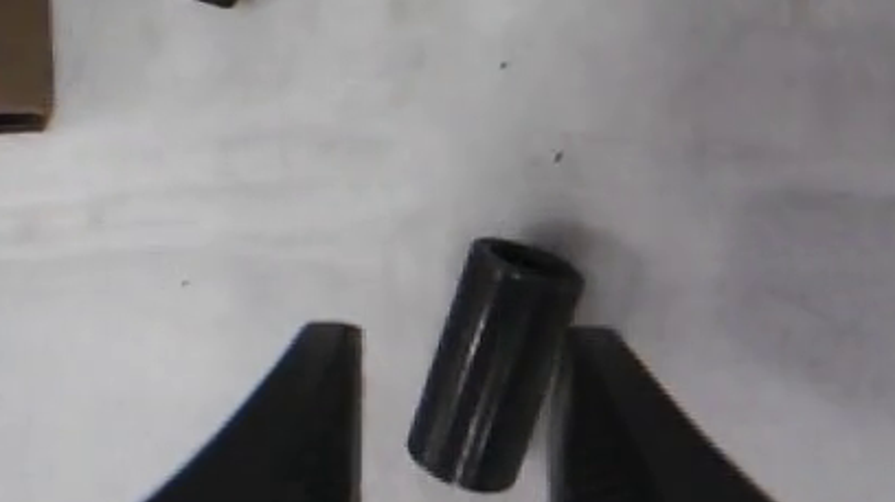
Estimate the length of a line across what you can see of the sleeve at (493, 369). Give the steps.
True size ~ 3.6 cm
Opposite edges: (455, 484), (533, 249)
Size in pixels = sqrt((533 - 455)**2 + (484 - 249)**2) = 248 px
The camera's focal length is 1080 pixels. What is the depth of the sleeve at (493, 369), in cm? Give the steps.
Depth = focal length * true size / size in pixels = 1080 * 3.6 / 248 = 15.7 cm
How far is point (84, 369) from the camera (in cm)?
20.8
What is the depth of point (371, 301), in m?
0.180
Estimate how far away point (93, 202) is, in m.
0.207
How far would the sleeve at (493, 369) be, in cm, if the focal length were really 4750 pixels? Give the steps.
Depth = focal length * true size / size in pixels = 4750 * 3.6 / 248 = 69.0 cm
